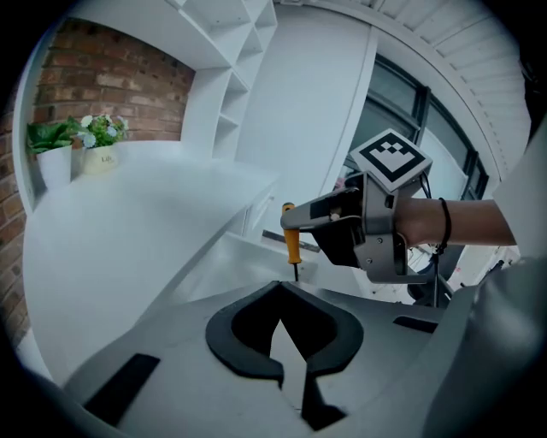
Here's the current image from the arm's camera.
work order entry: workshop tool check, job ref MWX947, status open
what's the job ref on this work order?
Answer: MWX947
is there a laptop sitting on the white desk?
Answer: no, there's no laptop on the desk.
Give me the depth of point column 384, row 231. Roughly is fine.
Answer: Maybe 4 in.
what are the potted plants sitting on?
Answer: the white desk
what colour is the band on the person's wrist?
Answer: black
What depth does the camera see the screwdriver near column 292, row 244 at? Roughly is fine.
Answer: The screwdriver near column 292, row 244 sits about 7 in away.
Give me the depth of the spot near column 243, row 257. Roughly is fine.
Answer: Close to 15 in.
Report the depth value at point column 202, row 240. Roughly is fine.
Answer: 5 in, roughly.
